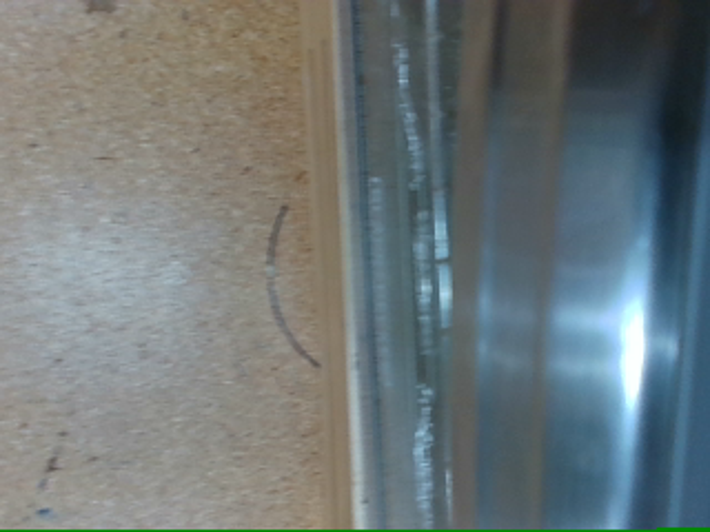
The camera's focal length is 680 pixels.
Judging by depth only, is point column 316, row 56 nearer to the viewer than point column 222, row 488? Return a boolean. -> true
How far is point column 52, row 154 from me, looking through this camera in inches? -> Approximately 10.4 in.
distance from camera to point column 267, row 455 in inches? -> 12.1 in or so.
